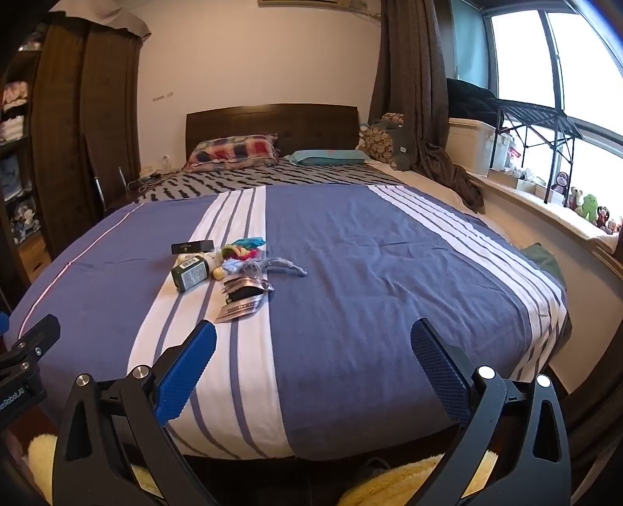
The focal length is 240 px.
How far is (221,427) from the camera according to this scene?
0.214m

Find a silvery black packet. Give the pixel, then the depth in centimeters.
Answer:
[245, 294], 32.3 centimeters

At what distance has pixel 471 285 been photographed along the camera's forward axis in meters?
0.374

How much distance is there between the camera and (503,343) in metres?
0.263

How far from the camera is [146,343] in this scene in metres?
0.256

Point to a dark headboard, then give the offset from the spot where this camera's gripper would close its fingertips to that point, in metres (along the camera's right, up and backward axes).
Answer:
(273,123), offset (-0.310, 1.118, -1.594)

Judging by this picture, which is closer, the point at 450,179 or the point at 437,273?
the point at 437,273

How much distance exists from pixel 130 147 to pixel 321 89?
177.7 centimetres

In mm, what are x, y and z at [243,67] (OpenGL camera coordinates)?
(-571, 1586, -1491)

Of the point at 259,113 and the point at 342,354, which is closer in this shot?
the point at 342,354

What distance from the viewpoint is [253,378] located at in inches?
9.39

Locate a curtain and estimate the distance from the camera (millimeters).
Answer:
[409,78], 1188 millimeters

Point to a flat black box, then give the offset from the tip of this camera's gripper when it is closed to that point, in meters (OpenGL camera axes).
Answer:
[193,246], offset (-0.229, 0.055, -0.296)

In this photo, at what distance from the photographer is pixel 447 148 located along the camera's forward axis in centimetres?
122.8

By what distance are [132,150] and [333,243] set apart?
2.193 meters

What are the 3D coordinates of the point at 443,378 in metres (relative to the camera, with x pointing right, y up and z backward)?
(0.050, -0.046, -0.072)

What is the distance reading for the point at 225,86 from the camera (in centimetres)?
155.5

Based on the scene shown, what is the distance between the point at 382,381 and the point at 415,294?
0.167 meters

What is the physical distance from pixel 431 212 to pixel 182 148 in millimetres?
2000

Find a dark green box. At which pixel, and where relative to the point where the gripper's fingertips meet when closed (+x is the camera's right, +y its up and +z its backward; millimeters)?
[190, 273], offset (-203, 7, -235)

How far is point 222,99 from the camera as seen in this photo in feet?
5.258

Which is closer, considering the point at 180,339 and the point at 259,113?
the point at 180,339

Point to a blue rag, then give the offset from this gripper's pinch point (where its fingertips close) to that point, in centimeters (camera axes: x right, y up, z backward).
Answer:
(284, 267), offset (-4.6, 1.6, -28.2)
